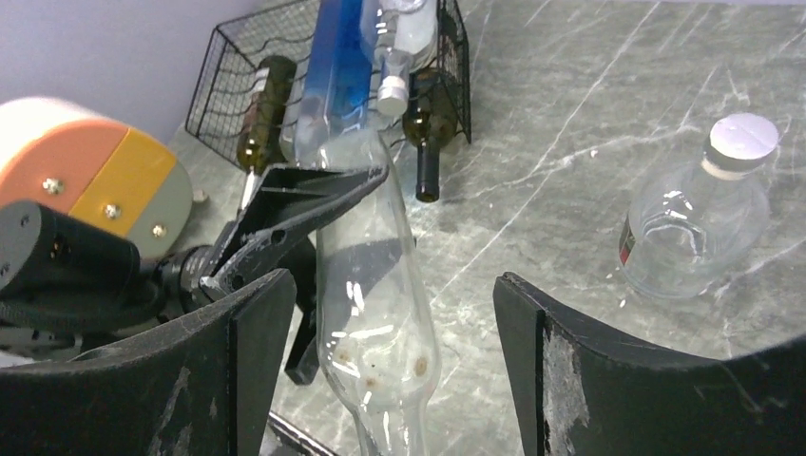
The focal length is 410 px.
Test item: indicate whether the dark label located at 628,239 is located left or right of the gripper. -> right
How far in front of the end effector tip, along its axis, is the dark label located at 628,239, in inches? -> 5.8
